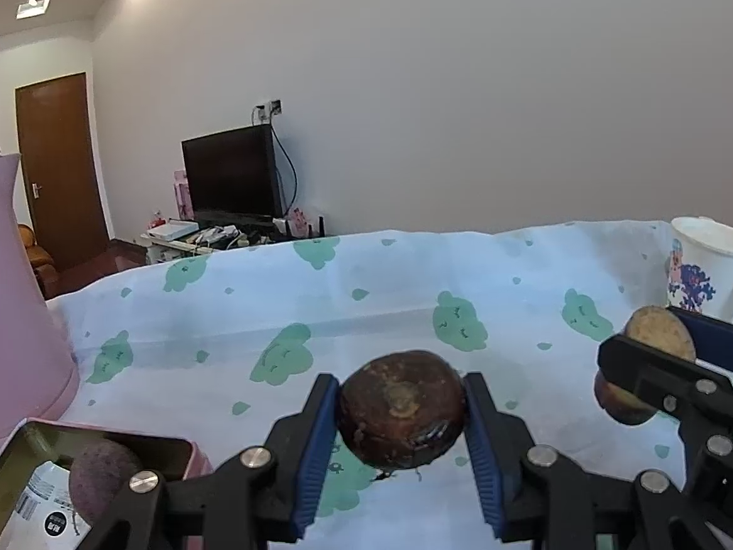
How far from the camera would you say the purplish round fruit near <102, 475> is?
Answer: About 0.122 m.
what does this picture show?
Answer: a gripper holds a dark brown round item above a table covered with a white cloth that has green cloud shapes on it.
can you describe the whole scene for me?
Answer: a black and blue gripper is holding a round brown item over a table with a cloud-patterned cloth. there's a pink container and an open box on the left, and a patterned paper cup on the right. behind the table are a plain wall, a black screen and a brown door.
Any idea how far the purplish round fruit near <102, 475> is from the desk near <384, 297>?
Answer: The distance is about 0.258 m.
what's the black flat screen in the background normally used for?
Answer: watching videos or viewing a computer
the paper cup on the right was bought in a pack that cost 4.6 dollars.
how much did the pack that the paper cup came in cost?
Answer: the pack cost 4.6 dollars.
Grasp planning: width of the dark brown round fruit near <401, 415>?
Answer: Around 0.037 m across.
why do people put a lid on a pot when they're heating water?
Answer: a lid keeps the heat in, so the water boils faster.
